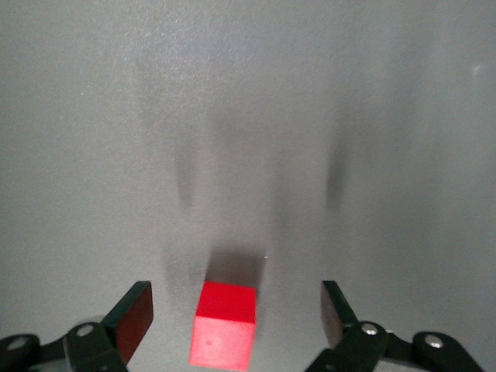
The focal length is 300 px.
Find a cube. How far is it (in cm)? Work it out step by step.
Location: (225, 325)
Opposite edges: (193, 322), (254, 330)
Size in pixels = sqrt((254 - 193)^2 + (330 - 322)^2) = 62 px
Physical size ≈ 3.4 cm
Depth = focal length * physical size / size in pixels = 300 * 3.4 / 62 = 16.5 cm
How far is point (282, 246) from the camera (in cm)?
18.6
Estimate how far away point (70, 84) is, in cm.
16.3
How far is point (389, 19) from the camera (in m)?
0.154
